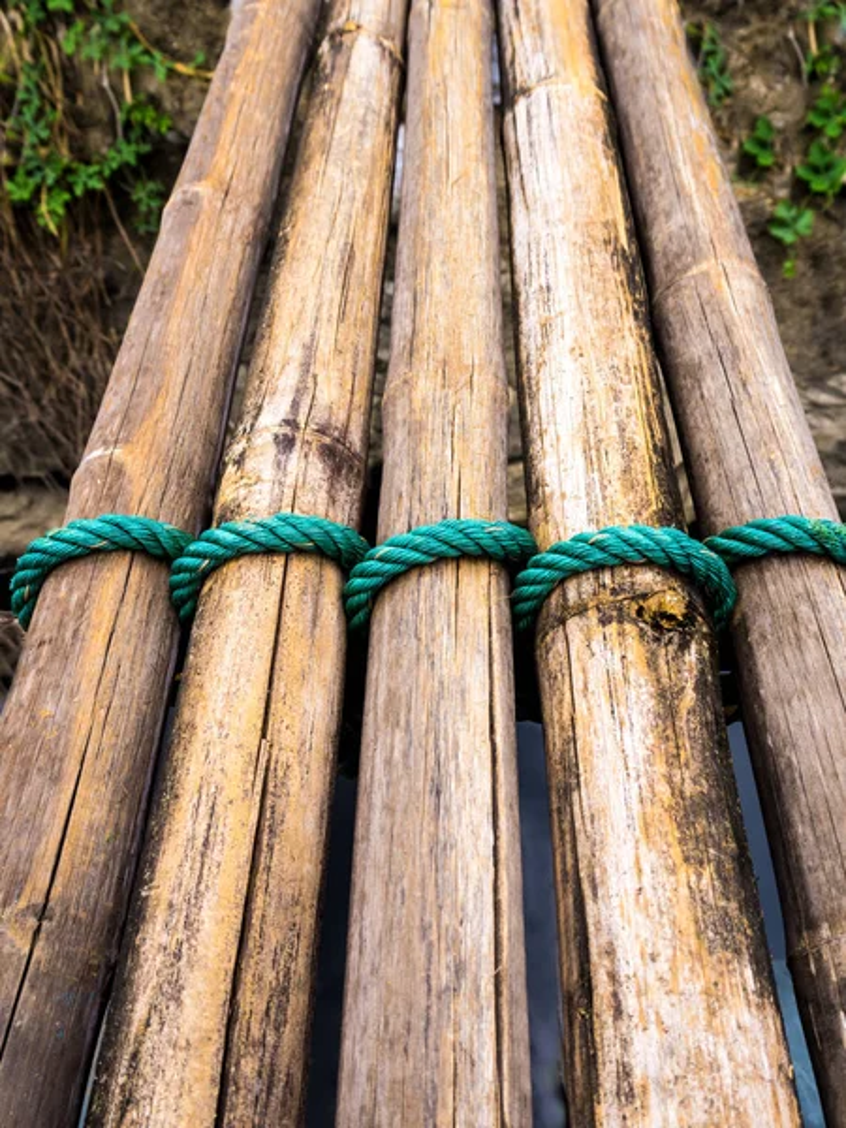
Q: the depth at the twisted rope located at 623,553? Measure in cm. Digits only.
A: 69.6
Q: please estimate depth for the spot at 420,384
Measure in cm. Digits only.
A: 78.9
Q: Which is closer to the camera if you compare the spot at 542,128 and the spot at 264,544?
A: spot at 264,544
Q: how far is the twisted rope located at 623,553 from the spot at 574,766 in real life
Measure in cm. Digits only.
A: 10.6
